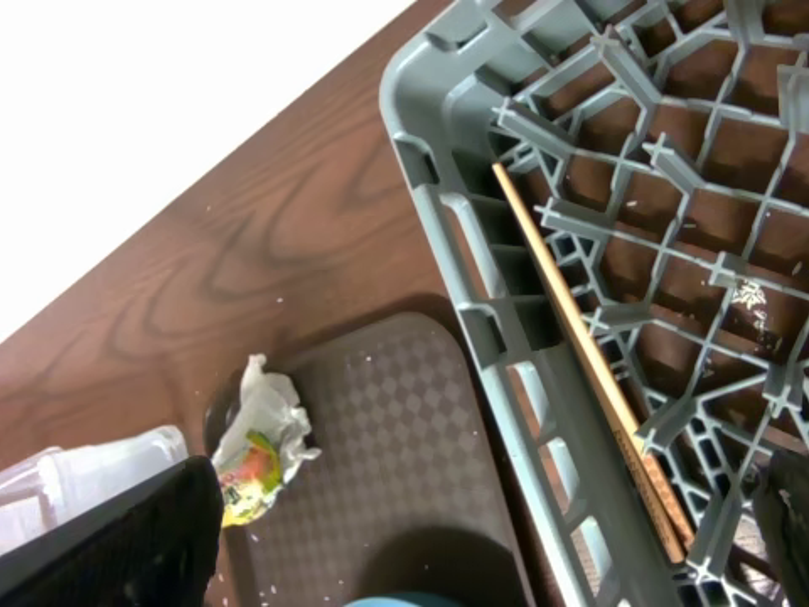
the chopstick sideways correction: right: 93 mm
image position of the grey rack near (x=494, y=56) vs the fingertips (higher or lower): higher
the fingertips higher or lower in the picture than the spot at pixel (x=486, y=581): higher
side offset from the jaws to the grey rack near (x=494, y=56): right: 6 mm
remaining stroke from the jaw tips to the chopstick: 152 mm
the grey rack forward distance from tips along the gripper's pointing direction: 253 mm
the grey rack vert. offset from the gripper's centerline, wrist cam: up: 69 mm
